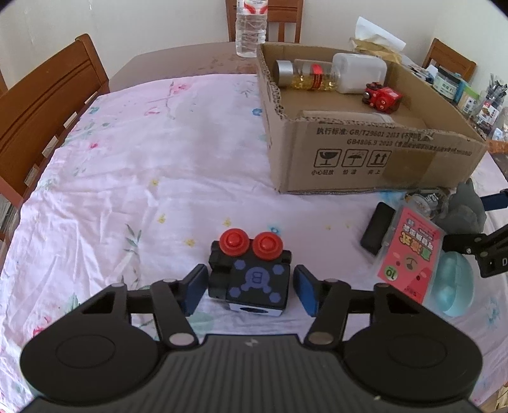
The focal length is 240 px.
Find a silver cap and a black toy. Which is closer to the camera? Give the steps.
Silver cap: pixel (283, 68), depth ≈ 26.9 cm
Black toy: pixel (251, 271), depth ≈ 13.3 cm
Depths: 13.3 < 26.9
Closer to the camera: black toy
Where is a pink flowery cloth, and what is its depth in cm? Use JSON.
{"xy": [163, 166], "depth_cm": 21.9}
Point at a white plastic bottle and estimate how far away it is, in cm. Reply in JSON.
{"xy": [251, 12], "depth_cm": 34.4}
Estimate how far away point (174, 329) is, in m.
0.064
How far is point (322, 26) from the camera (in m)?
0.949
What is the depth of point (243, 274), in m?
0.132
